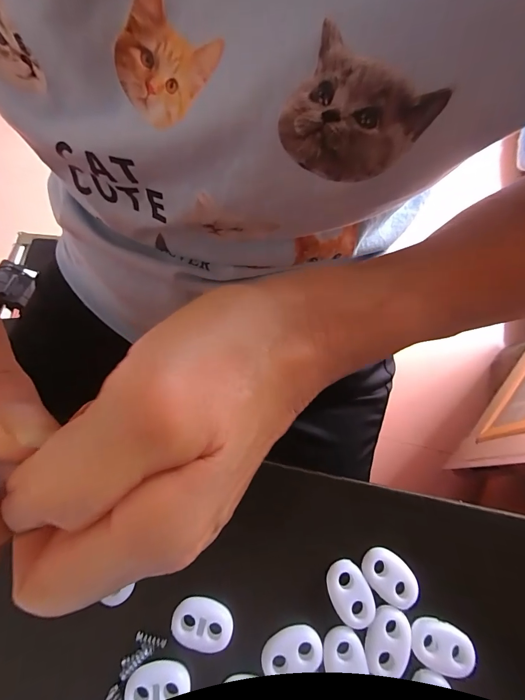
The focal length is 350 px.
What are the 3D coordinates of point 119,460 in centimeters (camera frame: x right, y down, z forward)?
(-3.1, 2.4, 7.6)

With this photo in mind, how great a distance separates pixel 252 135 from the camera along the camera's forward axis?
14.2cm

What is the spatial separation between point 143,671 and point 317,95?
0.216 m

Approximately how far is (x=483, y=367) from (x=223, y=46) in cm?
109.6

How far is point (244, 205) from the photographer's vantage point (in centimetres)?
17.6

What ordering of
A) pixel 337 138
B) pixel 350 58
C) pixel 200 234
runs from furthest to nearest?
pixel 200 234, pixel 337 138, pixel 350 58

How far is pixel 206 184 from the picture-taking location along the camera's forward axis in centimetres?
16.6

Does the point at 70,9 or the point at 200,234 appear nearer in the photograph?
the point at 70,9

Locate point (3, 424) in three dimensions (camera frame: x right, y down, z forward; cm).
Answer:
(-6.7, 1.9, 9.1)

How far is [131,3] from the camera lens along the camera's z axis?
0.429 feet

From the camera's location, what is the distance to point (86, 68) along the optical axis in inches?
5.71

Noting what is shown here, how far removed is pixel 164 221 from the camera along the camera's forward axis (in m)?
0.196

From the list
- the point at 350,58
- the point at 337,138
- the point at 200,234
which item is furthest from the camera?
the point at 200,234

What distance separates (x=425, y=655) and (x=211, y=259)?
218 millimetres

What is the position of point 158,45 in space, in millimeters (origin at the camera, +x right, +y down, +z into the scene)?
(-42, -121, 141)

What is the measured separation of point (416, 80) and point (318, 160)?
0.137ft

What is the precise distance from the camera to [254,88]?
0.130m

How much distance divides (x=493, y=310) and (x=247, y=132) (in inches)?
5.61

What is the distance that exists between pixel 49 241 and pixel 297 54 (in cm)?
76.9

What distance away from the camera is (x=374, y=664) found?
127 millimetres

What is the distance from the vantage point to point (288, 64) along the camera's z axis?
12.2 cm

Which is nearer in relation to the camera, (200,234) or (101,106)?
(101,106)

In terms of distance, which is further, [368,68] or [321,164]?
[321,164]
